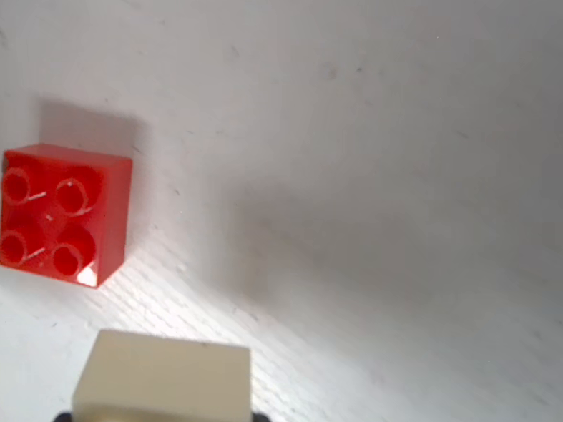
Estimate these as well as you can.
- What's the extra depth of the surface at column 438, row 418 beyond the surface at column 345, row 0? Give it in m. Format: JSON
- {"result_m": 0.025}
- Can you tell how far the surface at column 23, row 159 is from the camera? Give it in m. Format: JSON
- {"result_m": 0.112}
- What's the z-distance of the surface at column 540, row 37 from the camera? Give it in m. Format: JSON
- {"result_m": 0.126}
